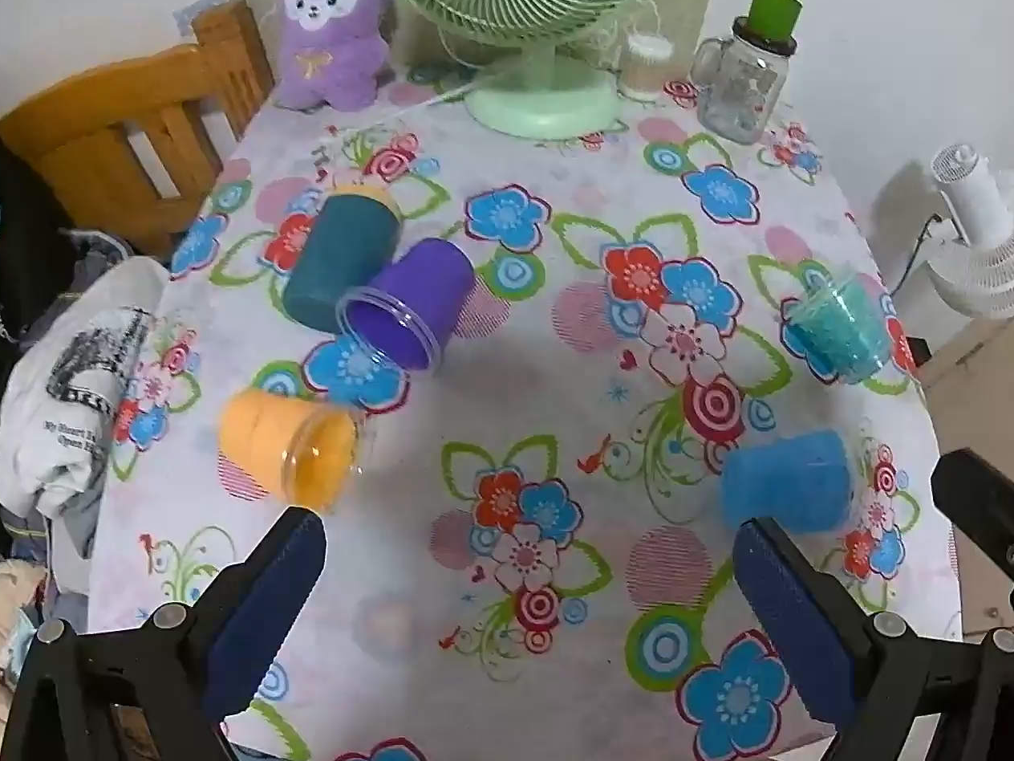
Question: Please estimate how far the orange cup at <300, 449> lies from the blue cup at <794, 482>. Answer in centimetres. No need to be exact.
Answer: 29 cm

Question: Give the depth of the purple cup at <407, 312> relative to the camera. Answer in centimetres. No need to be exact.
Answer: 29 cm

